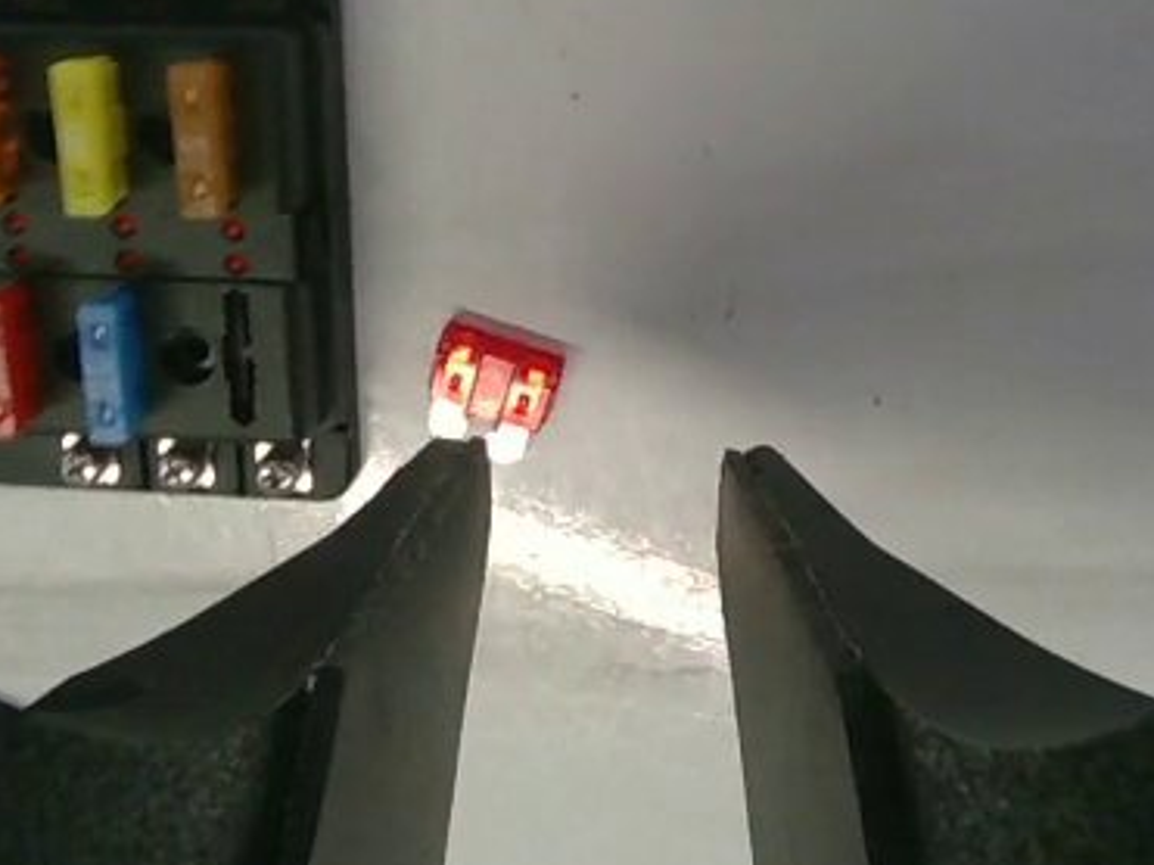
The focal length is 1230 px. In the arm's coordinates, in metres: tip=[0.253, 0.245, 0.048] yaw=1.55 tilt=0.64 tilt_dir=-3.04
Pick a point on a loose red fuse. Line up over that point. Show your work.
Loose red fuse: pixel (493, 384)
Spot straight below the gripper: (608, 387)
Offset right in the image ~ -0.017 m
Offset up in the image ~ 0.002 m
Image right, in the arm's axes = (cos(yaw), sin(yaw)) = (cos(1.55), sin(1.55)) = (0.021, 1.000)
Image up, in the arm's axes = (-sin(yaw), cos(yaw)) = (-1.000, 0.021)
Move = offset right * image right + offset up * image up = -0.017 * (0.021, 1.000) + 0.002 * (-1.000, 0.021) = (-0.002, -0.017) m
New position = tip + move = (0.253, 0.245) + (-0.002, -0.017) = (0.251, 0.228) m
Distance to move = sqrt((-0.002)**2 + (-0.017)**2) = 0.017 m
Lined up before moving (within 0.02 m)? 0.017 < 0.02, so yes
